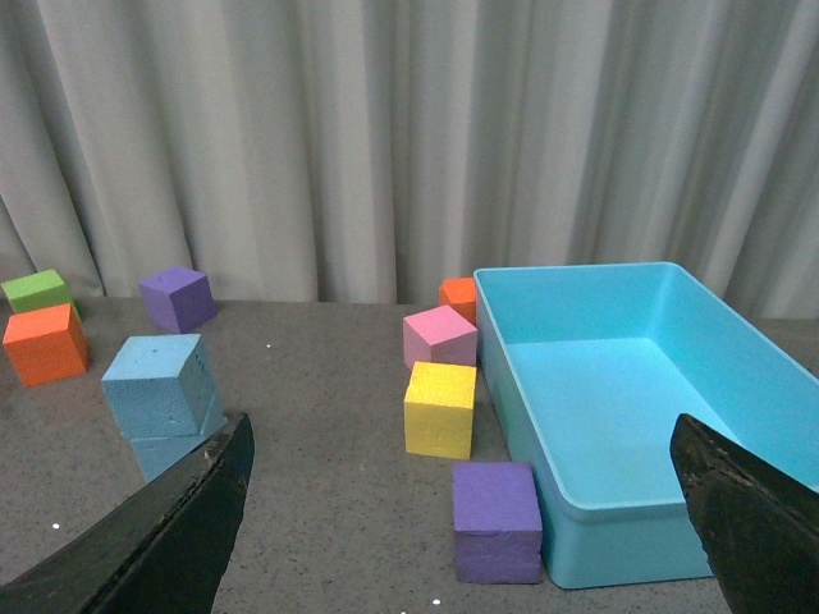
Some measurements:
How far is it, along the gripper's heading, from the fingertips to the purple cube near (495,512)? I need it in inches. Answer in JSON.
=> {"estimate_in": 6.0}
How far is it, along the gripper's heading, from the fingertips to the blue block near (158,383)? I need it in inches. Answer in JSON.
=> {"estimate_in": 8.5}
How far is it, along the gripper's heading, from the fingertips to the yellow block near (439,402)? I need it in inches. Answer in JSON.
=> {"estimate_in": 10.2}
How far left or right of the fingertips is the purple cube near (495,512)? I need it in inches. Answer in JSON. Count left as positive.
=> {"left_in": -1.9}
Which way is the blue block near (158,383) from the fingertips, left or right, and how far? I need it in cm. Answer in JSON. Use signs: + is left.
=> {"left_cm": 19.2}
